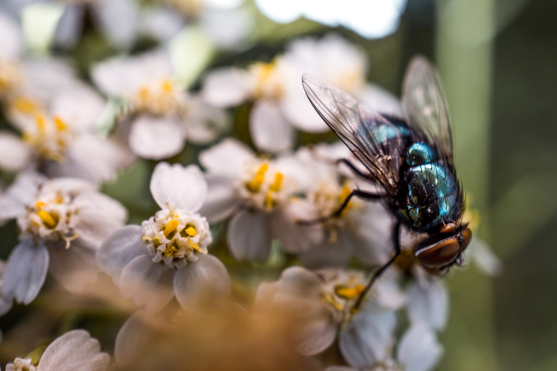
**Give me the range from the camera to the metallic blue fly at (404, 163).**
4.0 cm

